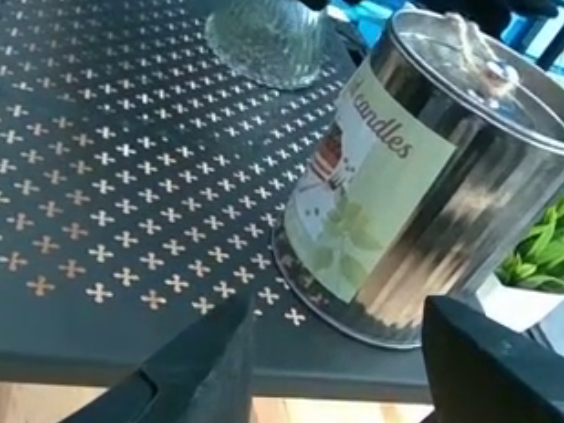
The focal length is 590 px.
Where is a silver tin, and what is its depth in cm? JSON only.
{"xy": [522, 134], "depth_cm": 15.5}
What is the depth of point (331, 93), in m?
0.346
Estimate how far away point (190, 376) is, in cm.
7.2
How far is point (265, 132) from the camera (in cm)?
28.3
